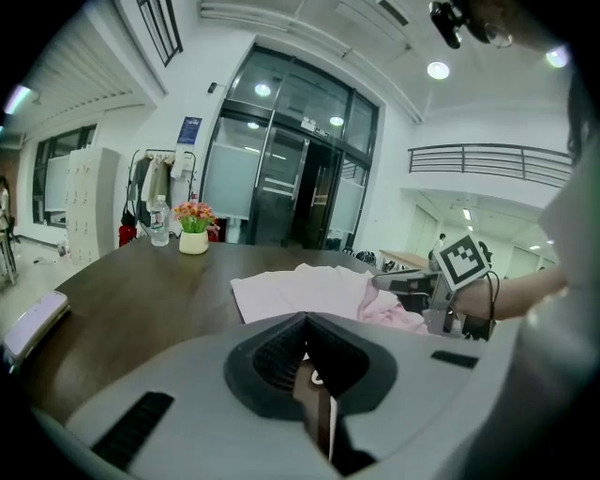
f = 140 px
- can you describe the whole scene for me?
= a gripper is reaching over a dark table with a pale pink cloth on it, plus a small pot of flowers and a clear plastic bottle near the far edge. a person's arm and another device with a black and white square marker are on the right. behind the table there are tall glass doors, a rack of hanging clothes, white lockers and a railing up high.
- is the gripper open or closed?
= looks closed, or nearly so
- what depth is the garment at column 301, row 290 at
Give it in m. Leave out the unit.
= 0.38
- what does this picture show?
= a wrist camera view of a gripper over a dark table with a pink piece of fabric, flowers and a bottle, in a bright room with glass doors.
